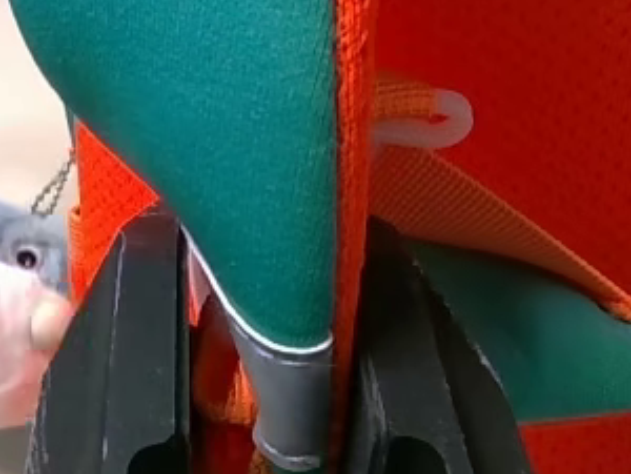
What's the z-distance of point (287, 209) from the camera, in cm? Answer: 8.3 cm.
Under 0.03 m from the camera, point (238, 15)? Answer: No.
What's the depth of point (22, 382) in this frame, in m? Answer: 0.251 m.
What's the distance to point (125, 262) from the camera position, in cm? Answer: 10.1 cm.
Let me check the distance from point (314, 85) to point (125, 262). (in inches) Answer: 1.5 in.
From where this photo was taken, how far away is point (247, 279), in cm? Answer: 8.7 cm.
